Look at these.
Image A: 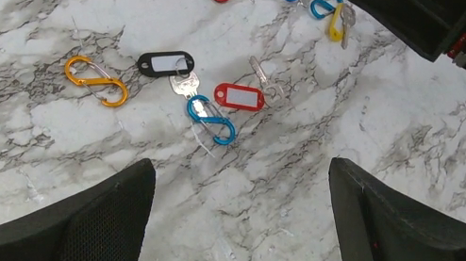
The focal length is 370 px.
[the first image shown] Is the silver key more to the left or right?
Right
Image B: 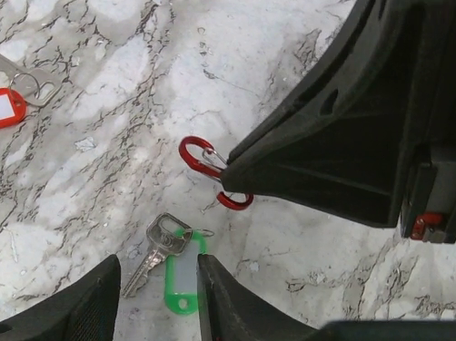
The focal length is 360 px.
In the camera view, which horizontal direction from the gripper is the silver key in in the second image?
Left
